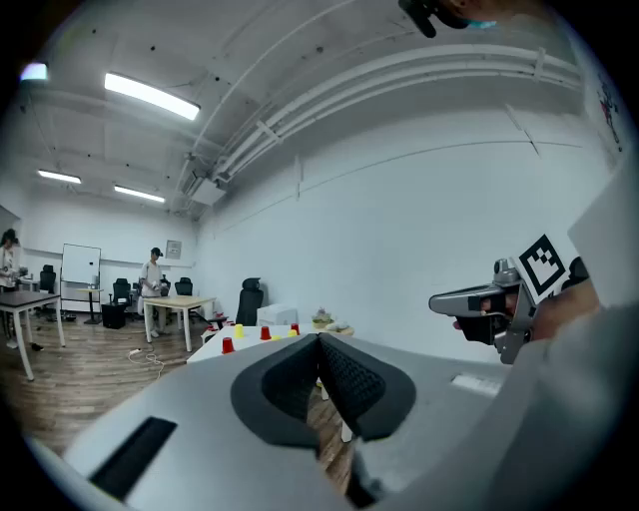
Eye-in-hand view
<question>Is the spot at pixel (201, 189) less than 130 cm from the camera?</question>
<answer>No</answer>
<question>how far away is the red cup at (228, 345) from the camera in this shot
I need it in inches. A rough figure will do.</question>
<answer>25</answer>
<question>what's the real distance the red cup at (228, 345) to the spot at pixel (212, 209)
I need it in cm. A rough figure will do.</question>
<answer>412</answer>
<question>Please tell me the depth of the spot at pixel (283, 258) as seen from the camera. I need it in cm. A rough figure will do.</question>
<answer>175</answer>
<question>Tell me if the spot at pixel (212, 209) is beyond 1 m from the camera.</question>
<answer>Yes</answer>
